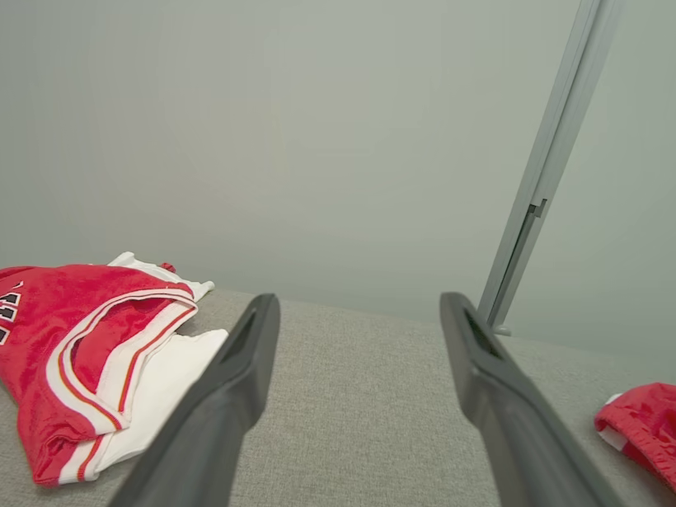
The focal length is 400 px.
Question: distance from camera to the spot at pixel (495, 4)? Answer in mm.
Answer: I'd estimate 586 millimeters.

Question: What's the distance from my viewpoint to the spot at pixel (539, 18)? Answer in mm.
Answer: I'd estimate 589 millimeters.

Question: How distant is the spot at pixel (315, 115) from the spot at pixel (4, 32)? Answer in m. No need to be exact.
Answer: It's about 0.47 meters.

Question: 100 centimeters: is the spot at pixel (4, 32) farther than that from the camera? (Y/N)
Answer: N

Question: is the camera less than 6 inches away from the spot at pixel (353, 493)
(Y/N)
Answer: N

